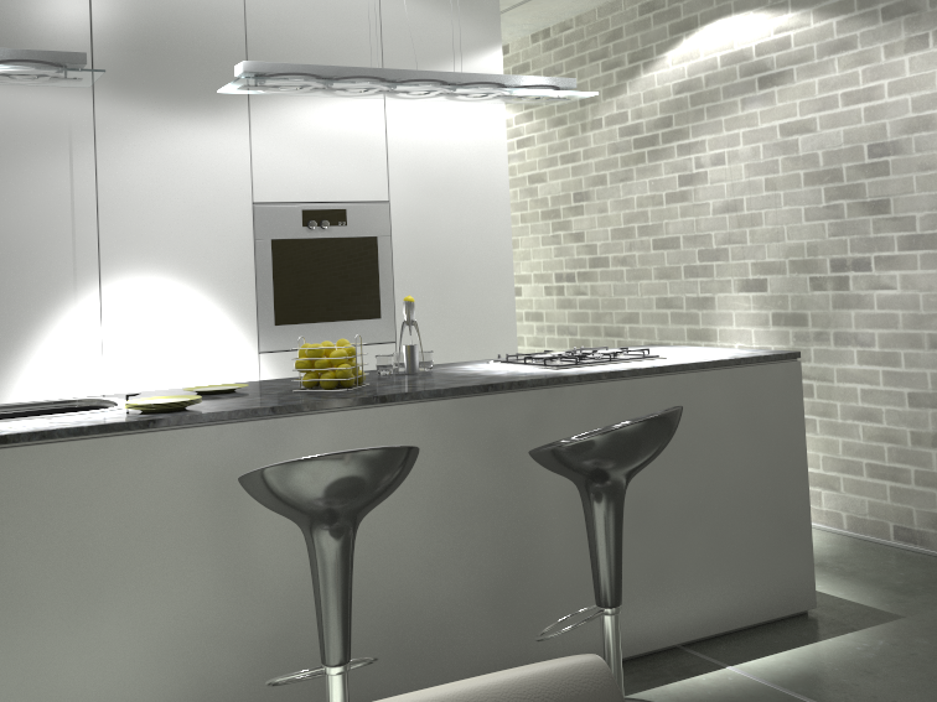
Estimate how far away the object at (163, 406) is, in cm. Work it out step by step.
Edges: (127, 408), (199, 403)
Physical size: about 20.9 cm
Apparent size = sqrt((199 - 127)^2 + (408 - 403)^2) = 72 px
Focal length: about 1100 px
Depth = focal length * physical size / apparent size = 1100 * 20.9 / 72 = 319.3 cm
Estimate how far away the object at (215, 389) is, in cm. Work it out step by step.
Edges: (183, 388), (247, 385)
Physical size: about 21.5 cm
Apparent size = sqrt((247 - 183)^2 + (388 - 385)^2) = 64 px
Depth = focal length * physical size / apparent size = 1100 * 21.5 / 64 = 369.5 cm
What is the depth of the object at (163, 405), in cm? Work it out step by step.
Edges: (127, 407), (200, 402)
Physical size: about 21.3 cm
Apparent size = sqrt((200 - 127)^2 + (407 - 402)^2) = 73 px
Depth = focal length * physical size / apparent size = 1100 * 21.3 / 73 = 321.0 cm
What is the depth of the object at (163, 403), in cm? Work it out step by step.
Edges: (126, 405), (200, 401)
Physical size: about 21.8 cm
Apparent size = sqrt((200 - 126)^2 + (405 - 401)^2) = 74 px
Depth = focal length * physical size / apparent size = 1100 * 21.8 / 74 = 324.1 cm
